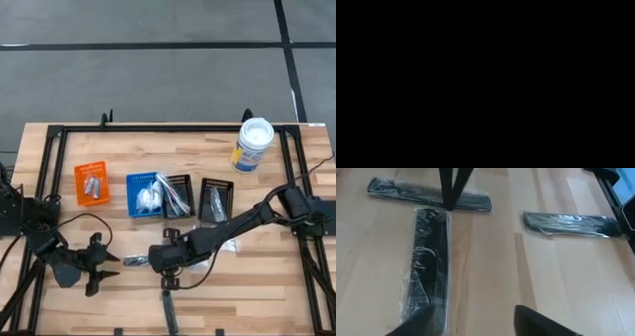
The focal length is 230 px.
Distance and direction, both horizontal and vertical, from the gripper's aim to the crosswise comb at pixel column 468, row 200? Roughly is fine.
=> left 0cm, up 5cm
